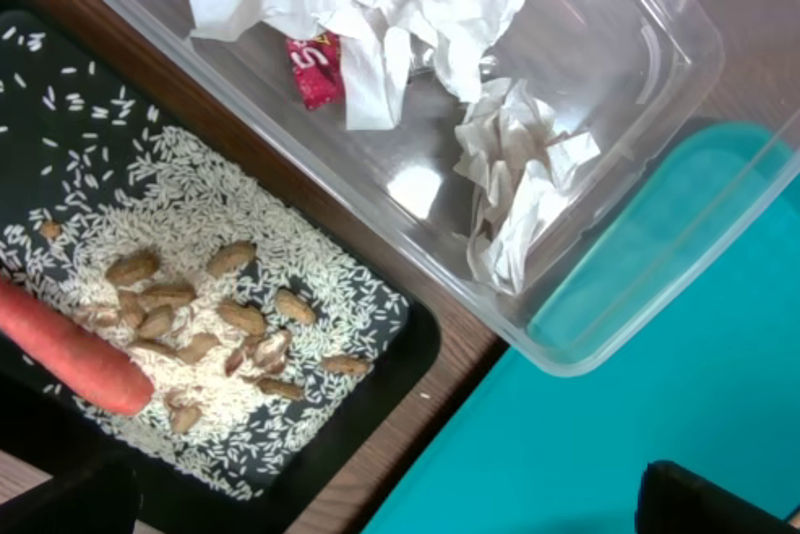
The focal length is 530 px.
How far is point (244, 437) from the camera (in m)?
0.315
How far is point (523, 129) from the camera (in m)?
0.239
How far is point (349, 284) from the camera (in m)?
0.296
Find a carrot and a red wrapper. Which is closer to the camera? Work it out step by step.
Carrot: at (83, 359), depth ≈ 26.8 cm
Red wrapper: at (313, 54), depth ≈ 22.4 cm
Compare the depths: 22.4 < 26.8
Closer to the camera: red wrapper
